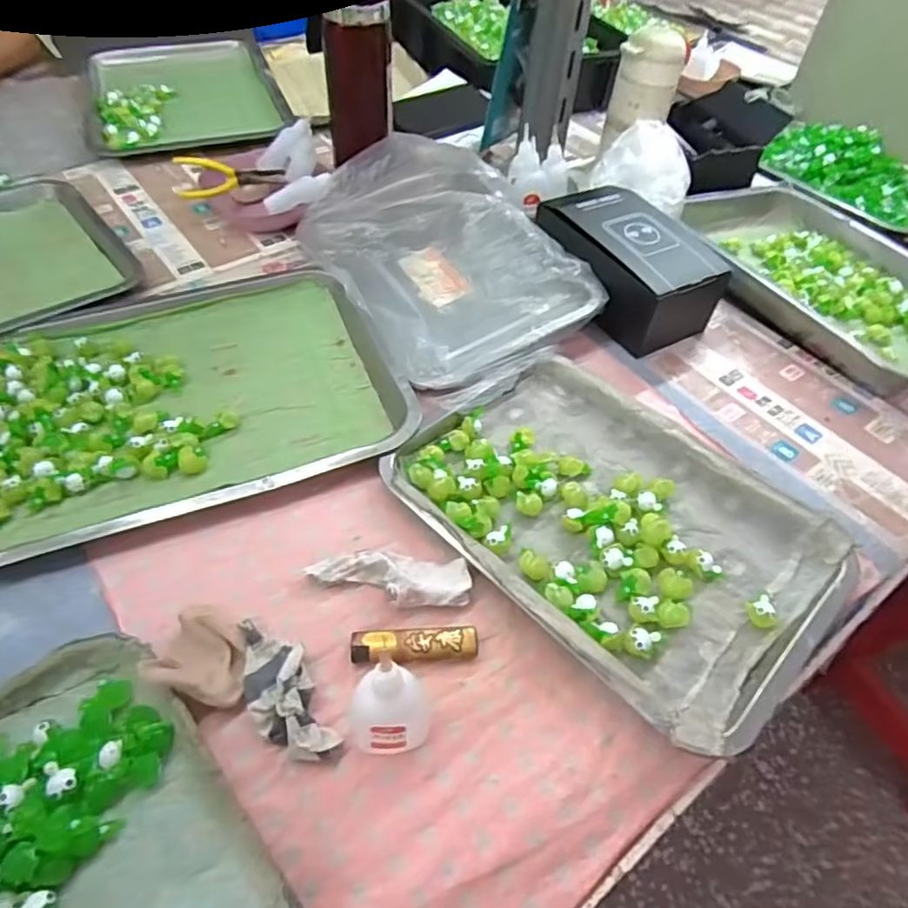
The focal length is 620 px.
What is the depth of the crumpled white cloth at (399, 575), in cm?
42.4
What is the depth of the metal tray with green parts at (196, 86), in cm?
89.8
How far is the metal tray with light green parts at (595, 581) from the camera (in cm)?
45.9
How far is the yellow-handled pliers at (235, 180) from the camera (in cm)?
71.8
